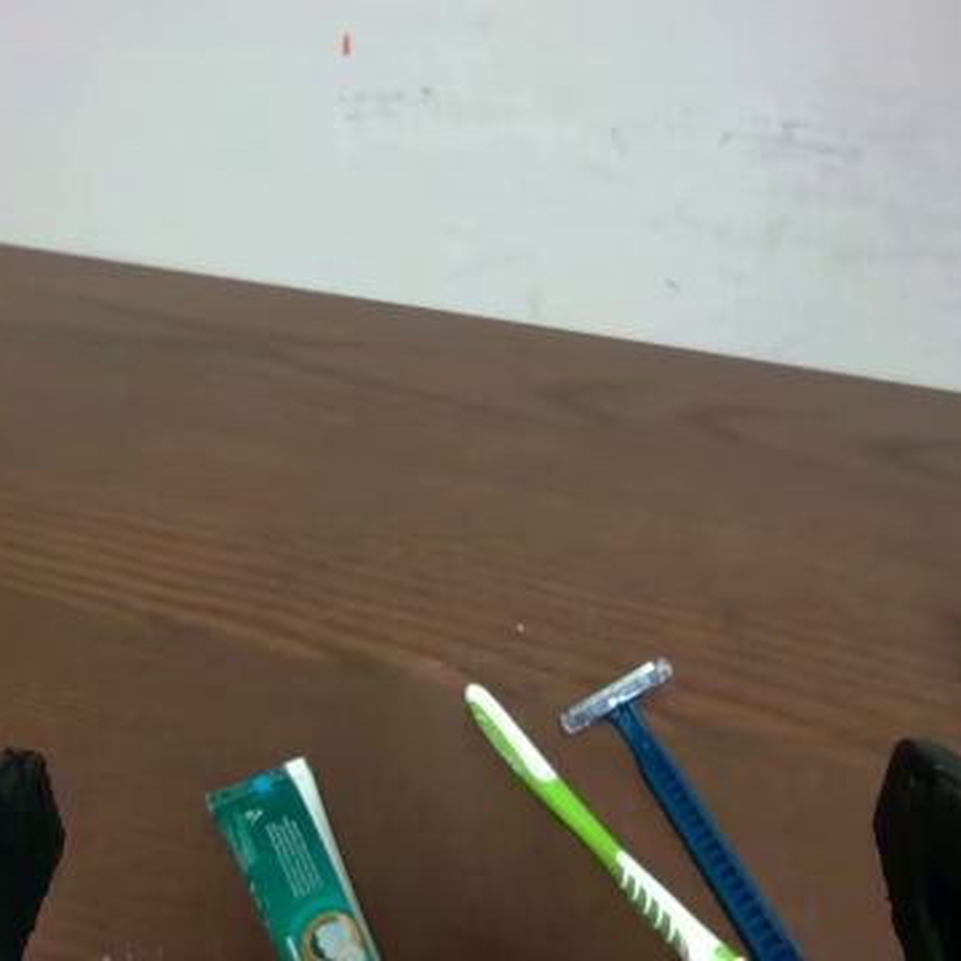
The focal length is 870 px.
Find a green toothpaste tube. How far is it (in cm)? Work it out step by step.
Position in the image: (270, 815)
Opposite edges: (253, 893), (339, 858)
Apparent size = sqrt((339 - 253)**2 + (893 - 858)**2) = 93 px
True size ~ 2.6 cm
Distance from the camera = focal length * true size / apparent size = 870 * 2.6 / 93 = 24.3 cm
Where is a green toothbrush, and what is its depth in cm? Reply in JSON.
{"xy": [674, 922], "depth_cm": 24.5}
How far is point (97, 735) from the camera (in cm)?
29.5
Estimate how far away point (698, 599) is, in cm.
38.1
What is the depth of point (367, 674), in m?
0.329
